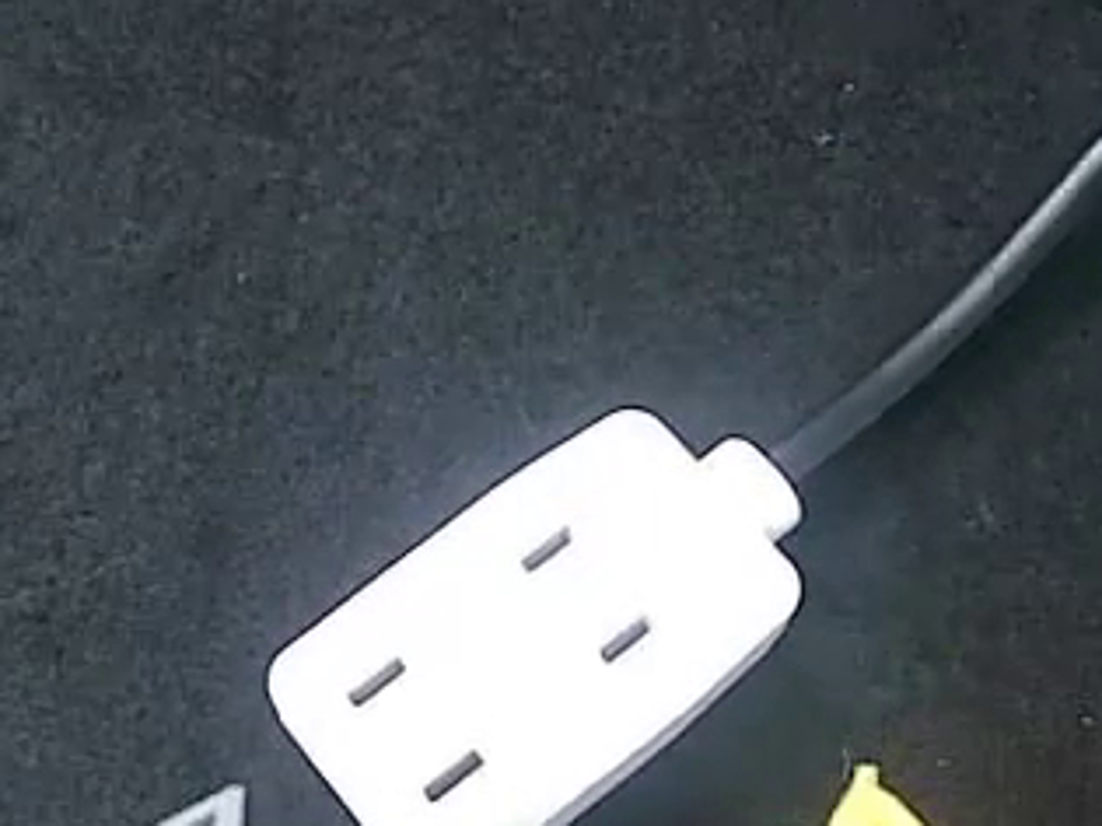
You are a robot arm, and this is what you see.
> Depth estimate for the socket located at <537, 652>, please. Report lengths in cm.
15.6 centimeters.
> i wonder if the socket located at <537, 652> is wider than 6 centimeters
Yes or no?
No.
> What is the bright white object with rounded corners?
It is the outlet end of an extension cord.
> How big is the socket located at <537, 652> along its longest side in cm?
5.5 centimeters.
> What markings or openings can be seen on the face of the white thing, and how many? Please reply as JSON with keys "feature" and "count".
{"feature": "narrow grey slots", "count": 4}
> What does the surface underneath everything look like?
It is a dark, nearly black surface with a fine, speckled texture.
